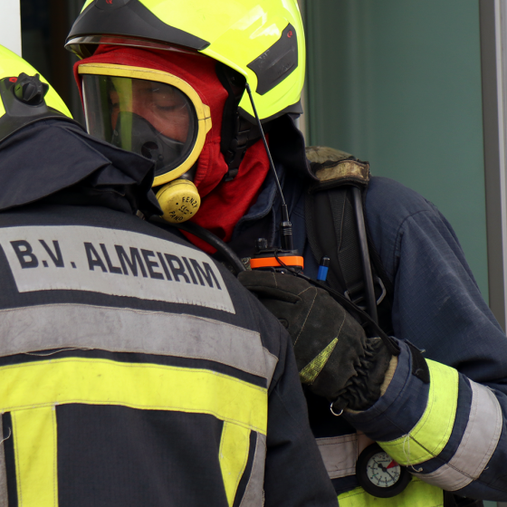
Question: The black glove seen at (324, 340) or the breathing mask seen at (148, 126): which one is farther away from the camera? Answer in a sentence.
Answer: The breathing mask is farther.

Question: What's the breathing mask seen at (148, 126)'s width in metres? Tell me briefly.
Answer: The breathing mask seen at (148, 126): about 0.13 meters.

